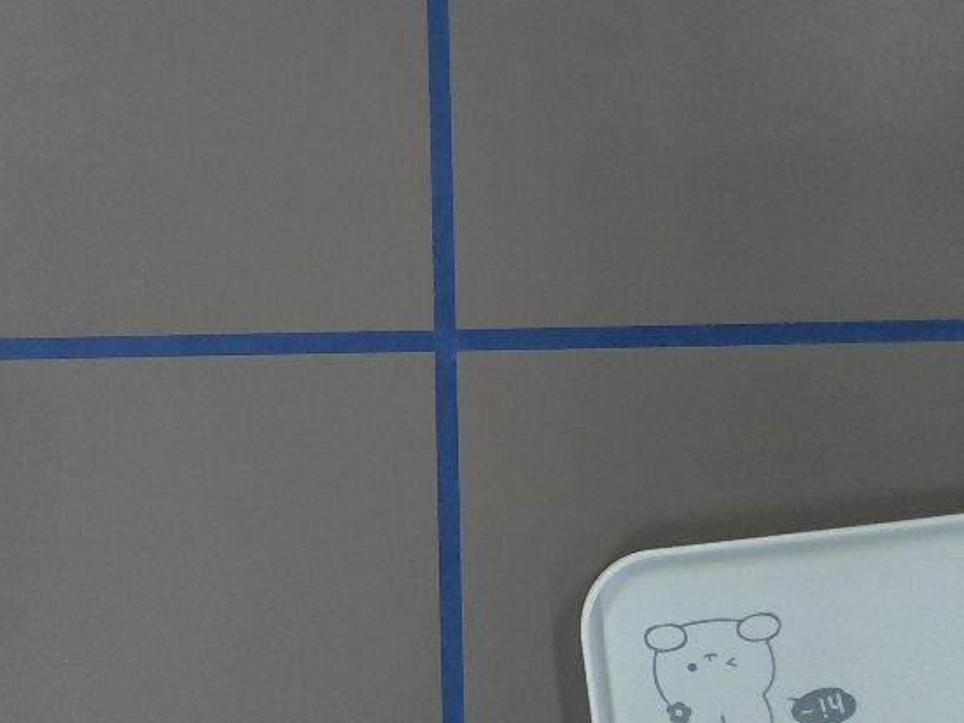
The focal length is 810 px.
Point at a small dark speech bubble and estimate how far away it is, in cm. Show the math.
Pixel: (821, 709)
Endpoints: (791, 707), (856, 707)
Size in pixels = 856 - 791 = 65 px
Actual size ≈ 2.9 cm
Depth = focal length * actual size / size in pixels = 810 * 2.9 / 65 = 36.1 cm
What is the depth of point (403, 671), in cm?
36.4
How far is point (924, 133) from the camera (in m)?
0.37
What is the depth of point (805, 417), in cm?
36.5
